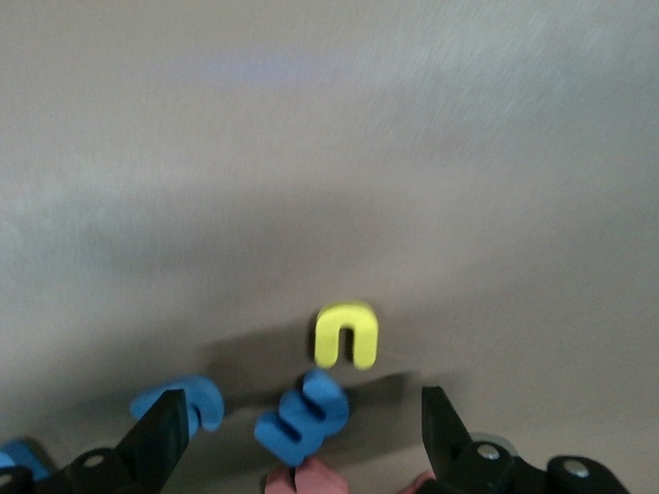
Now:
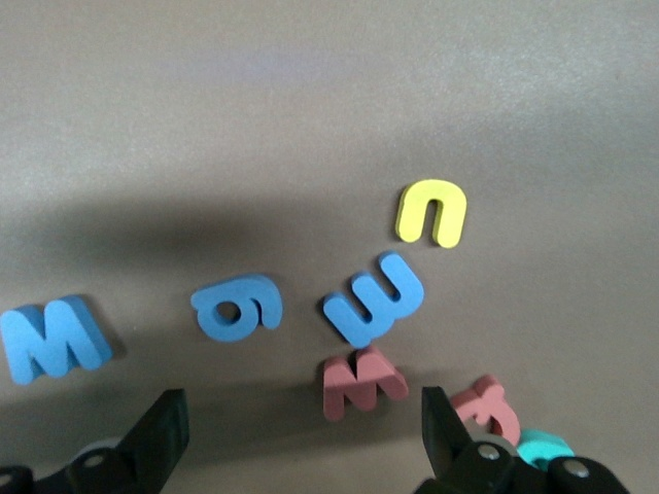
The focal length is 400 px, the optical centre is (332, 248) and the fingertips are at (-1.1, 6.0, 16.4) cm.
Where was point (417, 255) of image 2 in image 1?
[338, 373]
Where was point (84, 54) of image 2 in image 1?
out of view
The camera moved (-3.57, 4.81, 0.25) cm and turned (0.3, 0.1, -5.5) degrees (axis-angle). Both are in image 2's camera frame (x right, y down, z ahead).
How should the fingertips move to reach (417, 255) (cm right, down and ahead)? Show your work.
In image 1: (338, 373)
Lens distortion: small
With the camera's turn undone = (338, 373) rotated by (-0.3, -0.1, 5.5) degrees = (325, 375)
Shift in y = 375 - 255 = 120 px
Pixels from centre = 375 - 248 = 127 px
Depth = (focal length × move down - pixels from centre × move ahead) / shift = (400 × 4.81 - 127 × 0.25) / 120 = (1924 - 31.75) / 120 = 1892.25 / 120 = 15.8 cm
Right of the camera = (x - centre x) × depth / focal length = (417 - 332) × 15.8 / 400 = 3.4 cm
Down from the camera = (y - centre y) × depth / focal length = (255 - 248) × 15.8 / 400 = 0.3 cm
From the fingertips = (right, down, depth) - fingertips = (3.4, 0.3, 15.8) - (-1.1, 6.0, 16.4) = (4.5, -5.7, -0.6) cm
If I closed now, would that point be between the fingertips? no
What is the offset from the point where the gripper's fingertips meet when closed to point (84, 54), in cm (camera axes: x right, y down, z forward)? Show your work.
In image 1: out of view, so can't triangulate
Depth ≈ 14.4 cm
Right of the camera = (x - centre x) × depth / focal length = (84 - 332) × 14.4 / 400 = -8.9 cm
Down from the camera = (y - centre y) × depth / focal length = (54 - 248) × 14.4 / 400 = -7.0 cm
From the fingertips = (right, down, depth) - fingertips = (-8.9, -7.0, 14.4) - (-1.1, 6.0, 16.4) = (-7.8, -13.0, -2.0) cm
If I closed now, would that point be between the fingertips? no
